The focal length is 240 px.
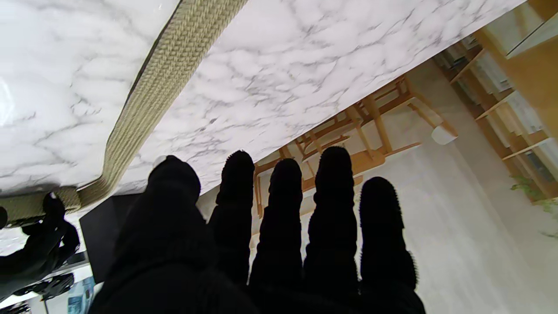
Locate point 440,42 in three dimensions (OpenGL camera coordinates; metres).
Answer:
(0.259, 0.194, -0.368)

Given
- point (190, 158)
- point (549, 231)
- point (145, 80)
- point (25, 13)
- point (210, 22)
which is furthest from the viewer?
point (549, 231)

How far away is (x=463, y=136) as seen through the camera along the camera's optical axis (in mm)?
585

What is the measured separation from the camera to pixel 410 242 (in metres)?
0.590

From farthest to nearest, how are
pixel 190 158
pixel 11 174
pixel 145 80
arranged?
pixel 190 158 > pixel 11 174 > pixel 145 80

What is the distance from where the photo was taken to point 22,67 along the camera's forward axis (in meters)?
0.157

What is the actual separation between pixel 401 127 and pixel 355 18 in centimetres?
48.4

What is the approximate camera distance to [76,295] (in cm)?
245.7

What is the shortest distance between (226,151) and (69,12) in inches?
13.67

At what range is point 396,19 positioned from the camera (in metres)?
0.270

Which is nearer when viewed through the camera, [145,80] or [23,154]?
[145,80]

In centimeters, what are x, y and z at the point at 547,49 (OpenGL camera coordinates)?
(64.3, 27.6, -54.2)

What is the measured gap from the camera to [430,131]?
61.6 centimetres

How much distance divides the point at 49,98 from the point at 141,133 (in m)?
0.091

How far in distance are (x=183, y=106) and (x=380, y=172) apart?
0.553m

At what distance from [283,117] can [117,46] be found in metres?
0.283

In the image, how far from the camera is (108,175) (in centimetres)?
34.5

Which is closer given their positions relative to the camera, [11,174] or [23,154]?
[23,154]

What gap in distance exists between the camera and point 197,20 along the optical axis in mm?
170

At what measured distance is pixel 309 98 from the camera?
386 millimetres

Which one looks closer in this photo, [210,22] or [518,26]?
[210,22]

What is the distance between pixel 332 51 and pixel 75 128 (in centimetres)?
29.0

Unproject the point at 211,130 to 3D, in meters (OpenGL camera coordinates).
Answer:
(-0.094, 0.055, -0.358)
